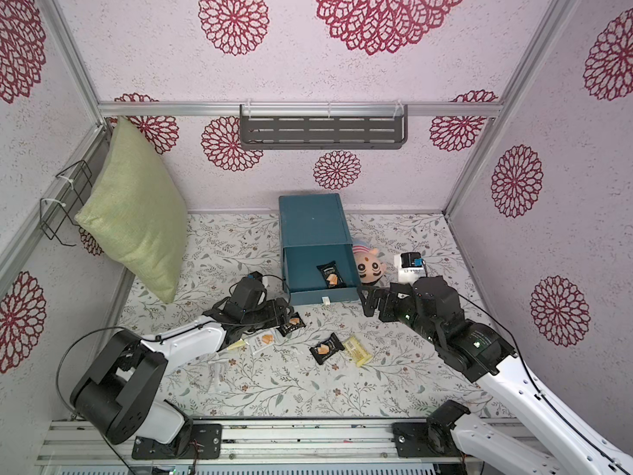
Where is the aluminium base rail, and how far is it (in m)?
(357, 440), 0.772 m
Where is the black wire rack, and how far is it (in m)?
(59, 216), 0.770 m
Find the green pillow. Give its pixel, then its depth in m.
(145, 231), 0.858 m
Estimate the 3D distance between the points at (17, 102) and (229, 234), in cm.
67.5
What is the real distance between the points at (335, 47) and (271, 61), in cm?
17.4
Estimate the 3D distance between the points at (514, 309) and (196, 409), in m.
0.926
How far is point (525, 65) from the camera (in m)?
0.853
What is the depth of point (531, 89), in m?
0.884
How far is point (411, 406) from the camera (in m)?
0.808
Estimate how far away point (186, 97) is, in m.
0.942
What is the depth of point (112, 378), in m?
0.478
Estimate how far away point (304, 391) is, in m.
0.832
